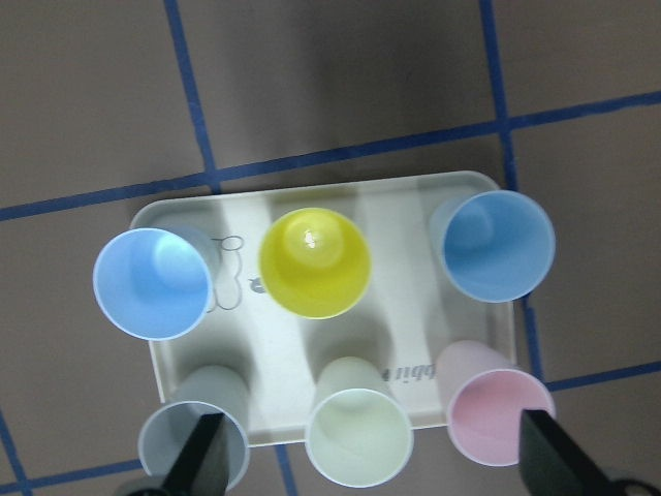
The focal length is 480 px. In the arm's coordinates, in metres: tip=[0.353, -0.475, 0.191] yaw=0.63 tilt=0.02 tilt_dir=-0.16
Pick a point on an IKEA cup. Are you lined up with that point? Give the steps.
IKEA cup: pixel (485, 393)
Going straight down, the gripper lands at: (349, 310)
Offset right in the image ≈ 0.096 m
Offset up in the image ≈ -0.064 m
Image right, in the arm's axes = (cos(yaw), sin(yaw)) = (cos(0.63), sin(0.63)) = (0.808, 0.589)
Image up, in the arm's axes = (-sin(yaw), cos(yaw)) = (-0.589, 0.808)
Move = offset right × image right + offset up × image up = 0.096 × (0.808, 0.589) + (-0.064) × (-0.589, 0.808) = (0.115, 0.005) m
Goal = tip + move = (0.353, -0.475) + (0.115, 0.005) = (0.468, -0.470) m
Length of the move = √(0.115² + 0.005²) = 0.115 m
Lined up (within 0.02 m)? 0.115 ≥ 0.02, so no
